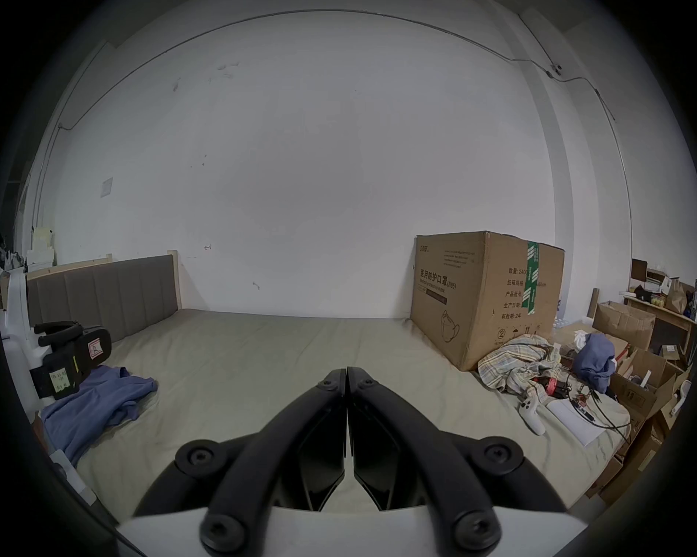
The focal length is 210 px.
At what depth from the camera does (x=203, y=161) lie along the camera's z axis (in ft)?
3.246

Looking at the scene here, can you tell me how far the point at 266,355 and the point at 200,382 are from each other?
10.63 inches

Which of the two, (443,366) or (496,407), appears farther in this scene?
(443,366)

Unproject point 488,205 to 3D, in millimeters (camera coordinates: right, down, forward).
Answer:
(935, -494, 1149)

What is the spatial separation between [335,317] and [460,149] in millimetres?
1341

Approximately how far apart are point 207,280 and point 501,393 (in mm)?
1534

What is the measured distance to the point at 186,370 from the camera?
51.2 centimetres

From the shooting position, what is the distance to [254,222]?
108.6 centimetres

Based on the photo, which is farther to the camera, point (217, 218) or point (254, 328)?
point (217, 218)

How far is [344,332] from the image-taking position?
0.973 meters

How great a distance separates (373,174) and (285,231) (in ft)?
1.931

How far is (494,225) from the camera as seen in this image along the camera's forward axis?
1176 mm

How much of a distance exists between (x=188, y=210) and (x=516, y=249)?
169.4 centimetres

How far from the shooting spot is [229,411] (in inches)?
15.79

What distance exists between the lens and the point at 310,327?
101.7cm

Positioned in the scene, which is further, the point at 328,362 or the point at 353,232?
the point at 353,232

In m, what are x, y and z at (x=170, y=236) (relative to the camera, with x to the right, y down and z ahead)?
(-1.185, -0.283, 1.044)

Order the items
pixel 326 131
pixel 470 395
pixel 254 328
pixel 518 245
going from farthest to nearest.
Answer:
1. pixel 326 131
2. pixel 254 328
3. pixel 518 245
4. pixel 470 395

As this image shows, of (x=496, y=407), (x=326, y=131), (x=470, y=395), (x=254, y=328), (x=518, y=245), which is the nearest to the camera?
(x=496, y=407)

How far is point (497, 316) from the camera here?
60.4cm

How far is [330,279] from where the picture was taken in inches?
45.88

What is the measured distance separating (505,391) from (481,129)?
1.617 m

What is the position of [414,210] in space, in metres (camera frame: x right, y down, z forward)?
(0.380, -0.393, 1.130)
